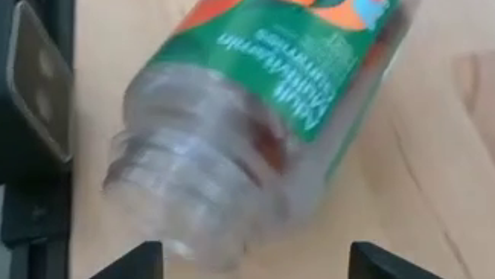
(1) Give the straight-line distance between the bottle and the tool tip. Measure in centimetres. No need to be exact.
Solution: 4 centimeters
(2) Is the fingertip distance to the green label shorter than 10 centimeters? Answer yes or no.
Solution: Yes
